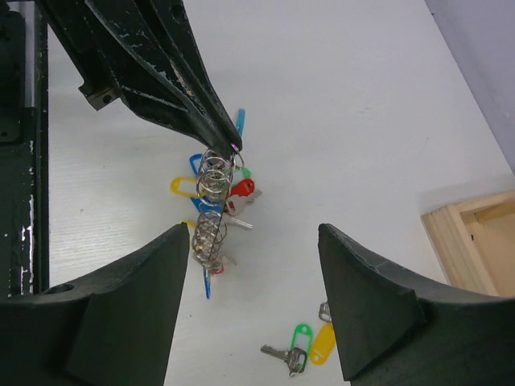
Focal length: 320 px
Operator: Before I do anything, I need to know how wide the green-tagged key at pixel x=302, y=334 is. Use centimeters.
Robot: 2cm
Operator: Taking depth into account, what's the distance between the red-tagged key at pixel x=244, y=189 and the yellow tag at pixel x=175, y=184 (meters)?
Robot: 0.09m
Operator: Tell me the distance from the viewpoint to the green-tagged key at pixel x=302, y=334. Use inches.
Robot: 14in
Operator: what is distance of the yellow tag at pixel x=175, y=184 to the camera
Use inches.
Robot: 15in
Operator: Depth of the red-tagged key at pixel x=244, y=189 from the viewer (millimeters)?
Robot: 404mm
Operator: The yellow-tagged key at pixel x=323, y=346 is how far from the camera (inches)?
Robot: 14in
